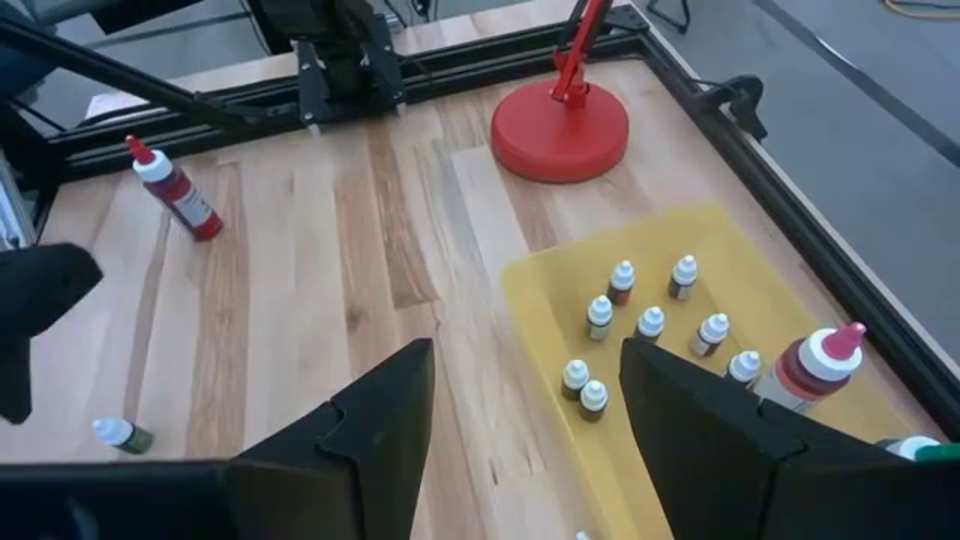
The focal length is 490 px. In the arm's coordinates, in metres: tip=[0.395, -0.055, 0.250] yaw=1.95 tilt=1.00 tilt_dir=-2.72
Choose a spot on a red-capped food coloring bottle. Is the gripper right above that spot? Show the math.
Red-capped food coloring bottle: at (168, 182)
Spot straight below the gripper: (521, 538)
Error right in the image ≈ -0.305 m
Error up in the image ≈ 0.273 m
Image right, in the arm's axes = (cos(yaw), sin(yaw)) = (cos(1.95), sin(1.95)) = (-0.370, 0.929)
Image up, in the arm's axes = (-sin(yaw), cos(yaw)) = (-0.929, -0.370)
Move = error right × image right + error up × image up = -0.305 × (-0.370, 0.929) + 0.273 × (-0.929, -0.370) = (-0.141, -0.384) m
Goal = tip + move = (0.395, -0.055) + (-0.141, -0.384) = (0.254, -0.439) m
Distance to move = √((-0.141)² + (-0.384)²) = 0.409 m
Lined up (within 0.02 m)? 0.409 ≥ 0.02, so no
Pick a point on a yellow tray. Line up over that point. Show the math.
Yellow tray: at (558, 278)
Spot straight below the gripper: (521, 538)
Error right in the image ≈ 0.042 m
Error up in the image ≈ 0.205 m
Image right, in the arm's axes = (cos(yaw), sin(yaw)) = (cos(1.95), sin(1.95)) = (-0.370, 0.929)
Image up, in the arm's axes = (-sin(yaw), cos(yaw)) = (-0.929, -0.370)
Move = error right × image right + error up × image up = 0.042 × (-0.370, 0.929) + 0.205 × (-0.929, -0.370) = (-0.206, -0.037) m
Goal = tip + move = (0.395, -0.055) + (-0.206, -0.037) = (0.189, -0.092) m
Distance to move = √((-0.206)² + (-0.037)²) = 0.209 m
Lined up before the move (within 0.02 m)? 0.209 ≥ 0.02, so no
